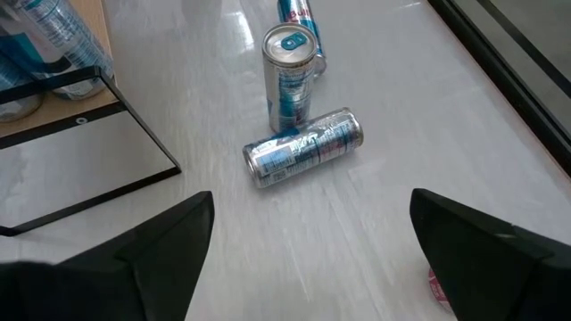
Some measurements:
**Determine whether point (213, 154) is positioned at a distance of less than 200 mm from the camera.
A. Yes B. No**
B

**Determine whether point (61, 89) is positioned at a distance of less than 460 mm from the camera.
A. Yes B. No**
A

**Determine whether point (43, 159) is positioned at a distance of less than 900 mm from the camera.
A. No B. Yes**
B

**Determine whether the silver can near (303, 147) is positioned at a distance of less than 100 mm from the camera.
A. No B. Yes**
A

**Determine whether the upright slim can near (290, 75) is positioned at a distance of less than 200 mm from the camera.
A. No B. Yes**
A

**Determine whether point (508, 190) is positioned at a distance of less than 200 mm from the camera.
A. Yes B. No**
B

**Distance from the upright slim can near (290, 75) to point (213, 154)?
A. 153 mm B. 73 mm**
A

